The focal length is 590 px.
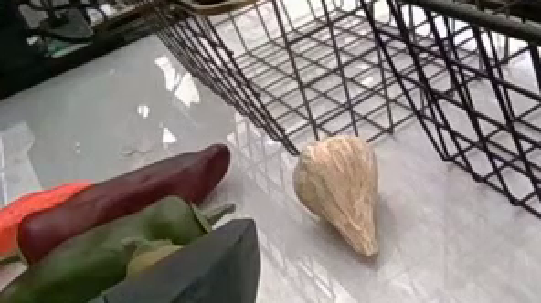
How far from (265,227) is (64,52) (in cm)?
46.5

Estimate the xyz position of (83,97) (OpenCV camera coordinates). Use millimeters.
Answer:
(-178, -53, 617)

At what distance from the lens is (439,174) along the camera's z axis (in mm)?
321

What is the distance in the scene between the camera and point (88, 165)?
0.478 metres

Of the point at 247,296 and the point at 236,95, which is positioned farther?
the point at 236,95

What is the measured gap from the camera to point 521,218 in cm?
27.2

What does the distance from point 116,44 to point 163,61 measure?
11.5 cm

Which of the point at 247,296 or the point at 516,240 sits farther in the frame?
the point at 516,240

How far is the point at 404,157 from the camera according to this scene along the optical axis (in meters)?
0.343

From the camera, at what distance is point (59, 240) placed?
0.356m

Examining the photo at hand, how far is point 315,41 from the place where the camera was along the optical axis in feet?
1.777

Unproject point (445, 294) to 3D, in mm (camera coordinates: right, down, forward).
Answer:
(77, 63, 252)

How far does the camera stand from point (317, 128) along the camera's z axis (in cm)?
40.3

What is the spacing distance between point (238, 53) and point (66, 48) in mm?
241

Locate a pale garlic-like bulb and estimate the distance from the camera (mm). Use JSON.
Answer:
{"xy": [339, 192], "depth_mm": 305}

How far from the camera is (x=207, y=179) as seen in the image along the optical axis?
37.7 cm

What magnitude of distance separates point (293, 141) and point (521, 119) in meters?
0.149

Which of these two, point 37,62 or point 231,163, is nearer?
point 231,163
